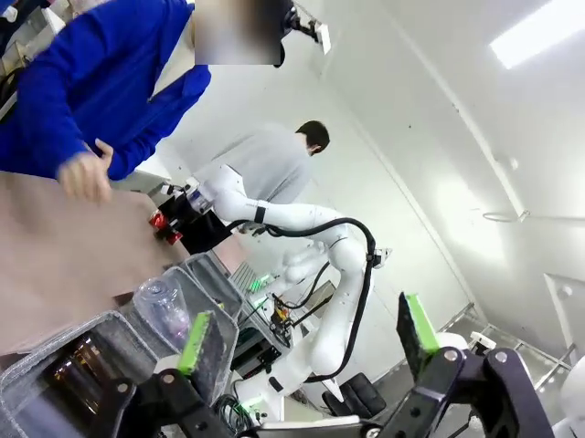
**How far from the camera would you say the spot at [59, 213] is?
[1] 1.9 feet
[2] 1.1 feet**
1

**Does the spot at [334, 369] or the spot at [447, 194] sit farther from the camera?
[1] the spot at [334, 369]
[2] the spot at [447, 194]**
2

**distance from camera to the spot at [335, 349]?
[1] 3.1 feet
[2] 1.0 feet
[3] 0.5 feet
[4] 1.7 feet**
1

